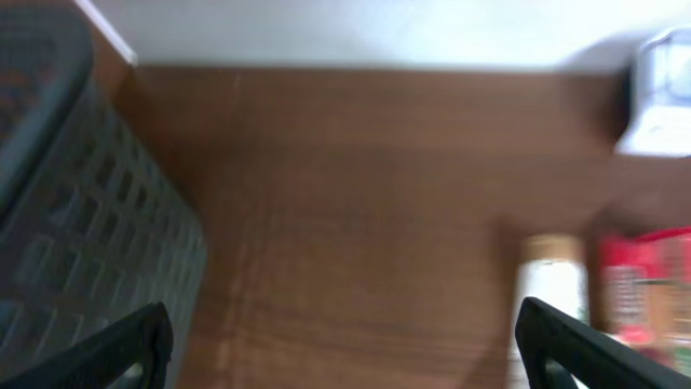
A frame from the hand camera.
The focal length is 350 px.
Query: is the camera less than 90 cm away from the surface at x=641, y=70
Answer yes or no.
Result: yes
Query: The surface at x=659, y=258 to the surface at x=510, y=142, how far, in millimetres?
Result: About 202 mm apart.
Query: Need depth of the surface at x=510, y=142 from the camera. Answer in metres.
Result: Depth: 0.464 m.
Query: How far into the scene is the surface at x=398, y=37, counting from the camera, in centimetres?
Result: 50.5 cm or so.
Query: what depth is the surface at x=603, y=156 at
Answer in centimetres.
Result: 44.1 cm or so.
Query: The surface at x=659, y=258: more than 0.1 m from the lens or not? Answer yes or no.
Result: yes
